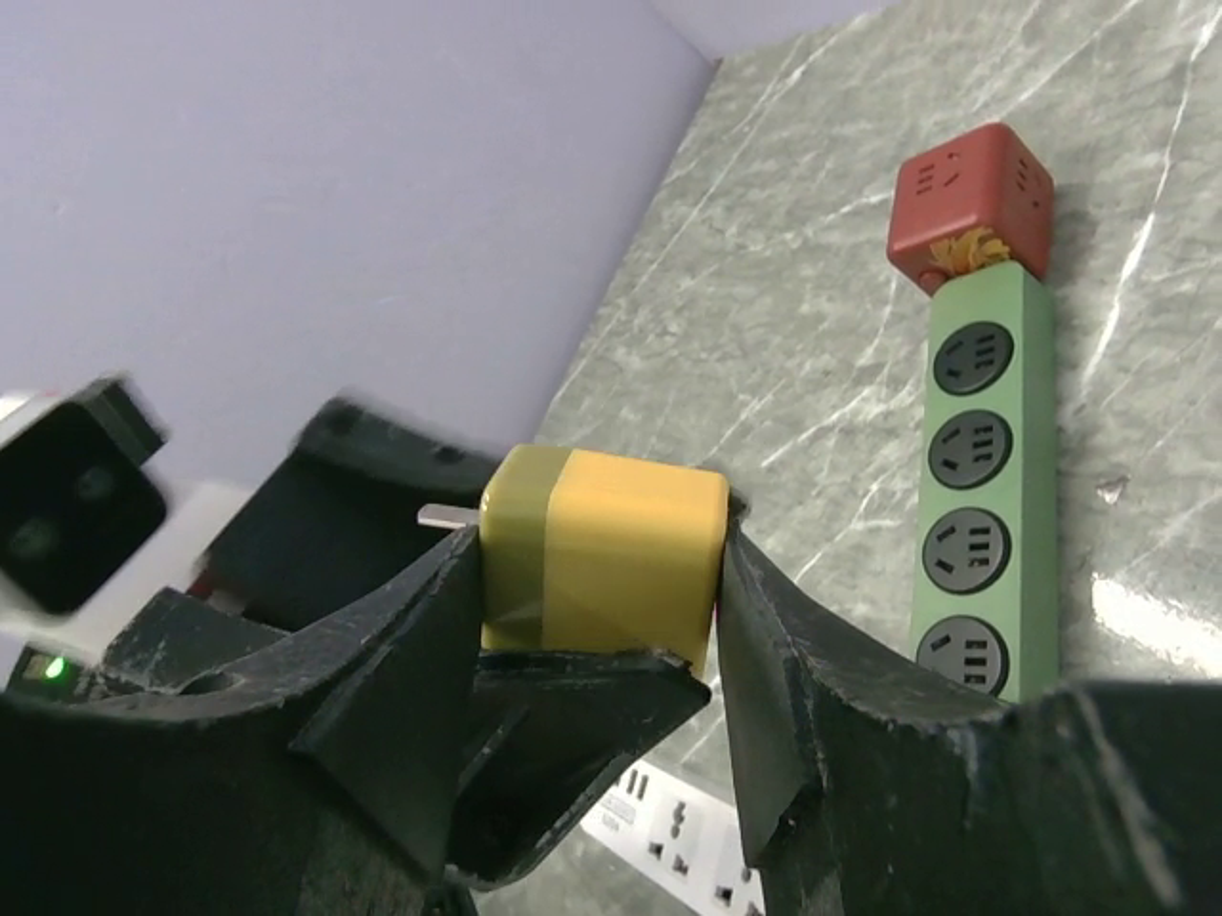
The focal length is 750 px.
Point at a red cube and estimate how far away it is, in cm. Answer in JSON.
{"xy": [970, 201], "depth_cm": 33.0}
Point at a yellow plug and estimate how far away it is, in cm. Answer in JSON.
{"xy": [602, 563], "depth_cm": 13.3}
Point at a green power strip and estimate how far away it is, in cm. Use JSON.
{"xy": [978, 506], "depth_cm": 30.2}
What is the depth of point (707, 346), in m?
0.551
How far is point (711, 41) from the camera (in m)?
0.712
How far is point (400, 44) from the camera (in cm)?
63.3
